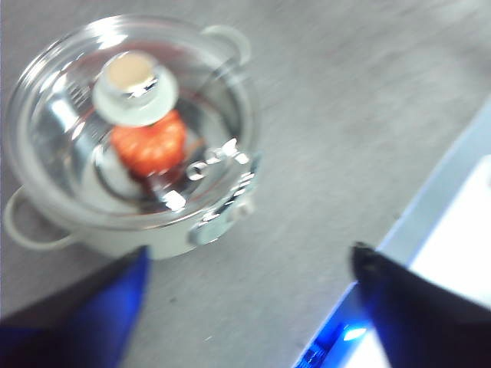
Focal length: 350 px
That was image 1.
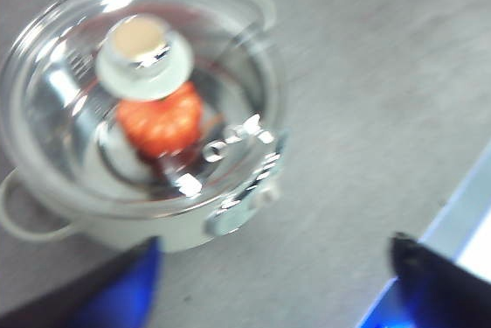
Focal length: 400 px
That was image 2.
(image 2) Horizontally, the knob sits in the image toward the left.
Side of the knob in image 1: left.
